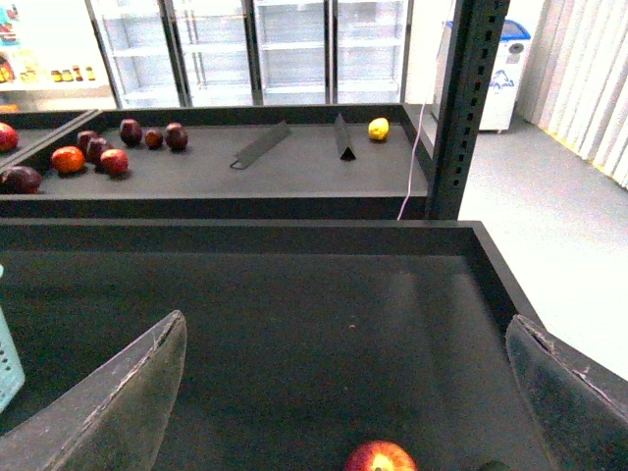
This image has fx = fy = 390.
Query: Does the apple at x=374, y=455 lie on the left-hand or right-hand side of the gripper?
Result: right
Query: How much farther forward along the approach axis is the apple at x=374, y=455 than the fingertips (inches)?
Result: about 6.4 inches
Query: The apple at x=374, y=455 - up or down from the tool axis in the wrist image?
Result: down
